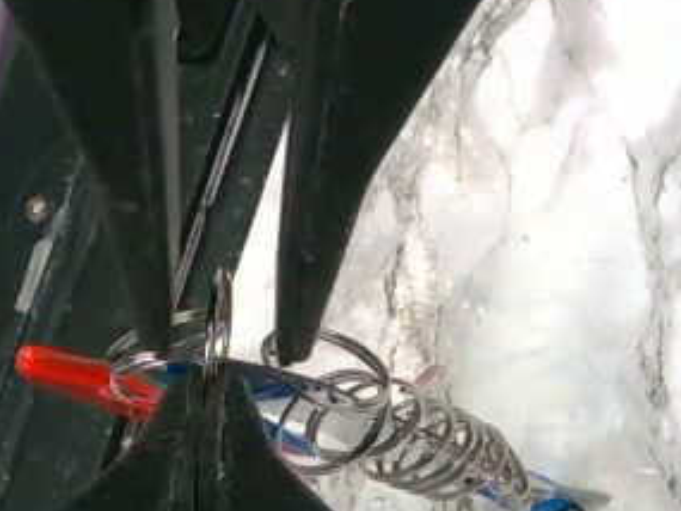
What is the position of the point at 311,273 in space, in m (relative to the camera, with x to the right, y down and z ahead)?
(-0.004, 0.002, 0.125)

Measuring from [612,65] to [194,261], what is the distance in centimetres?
18.9

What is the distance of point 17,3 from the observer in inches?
3.50

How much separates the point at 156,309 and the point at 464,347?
0.244 m

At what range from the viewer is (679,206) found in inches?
14.05

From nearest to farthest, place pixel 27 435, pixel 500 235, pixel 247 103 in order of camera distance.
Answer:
1. pixel 500 235
2. pixel 27 435
3. pixel 247 103

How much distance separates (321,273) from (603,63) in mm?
291

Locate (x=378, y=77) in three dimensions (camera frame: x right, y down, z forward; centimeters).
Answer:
(0.4, -1.9, 10.1)

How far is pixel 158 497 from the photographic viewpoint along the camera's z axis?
0.311 ft

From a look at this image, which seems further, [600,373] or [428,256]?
[428,256]

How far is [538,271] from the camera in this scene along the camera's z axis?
14.29 inches

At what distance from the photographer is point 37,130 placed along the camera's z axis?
449 millimetres

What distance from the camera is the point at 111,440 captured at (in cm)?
38.9

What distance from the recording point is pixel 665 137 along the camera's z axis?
0.367m

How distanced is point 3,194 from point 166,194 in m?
0.358

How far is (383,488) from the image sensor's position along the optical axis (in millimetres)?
351

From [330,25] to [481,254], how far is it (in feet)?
0.921

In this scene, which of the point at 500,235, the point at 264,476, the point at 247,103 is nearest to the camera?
the point at 264,476

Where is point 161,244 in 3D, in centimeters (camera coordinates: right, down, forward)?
(-2.3, -0.1, 11.9)

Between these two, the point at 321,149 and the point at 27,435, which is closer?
the point at 321,149

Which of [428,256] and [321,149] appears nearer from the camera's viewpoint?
[321,149]

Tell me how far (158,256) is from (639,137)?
28.8 cm

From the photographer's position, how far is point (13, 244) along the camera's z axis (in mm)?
431
